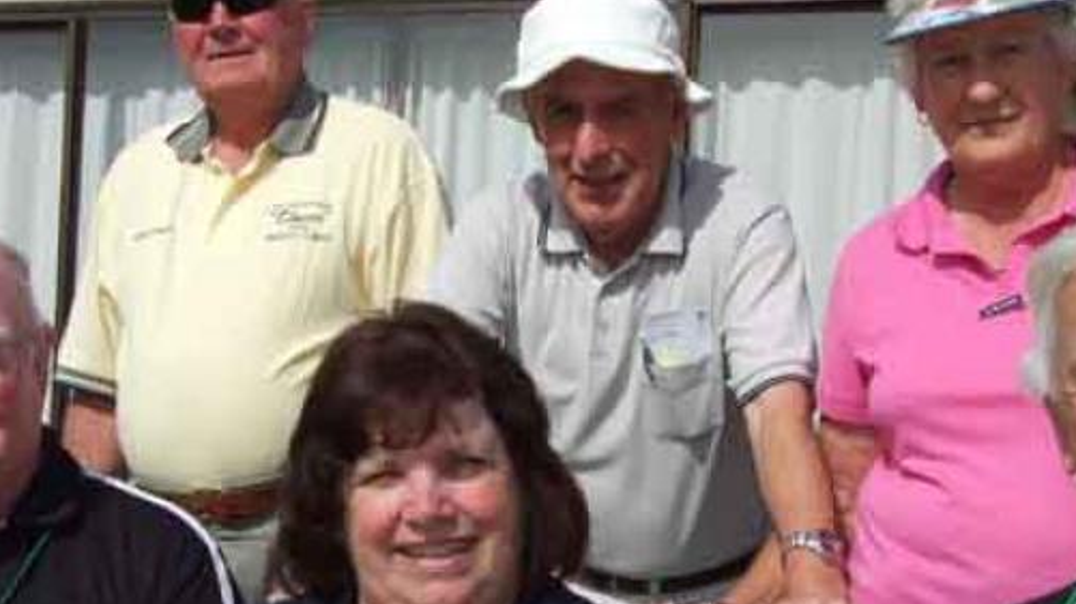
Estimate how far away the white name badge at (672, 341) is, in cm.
350.2
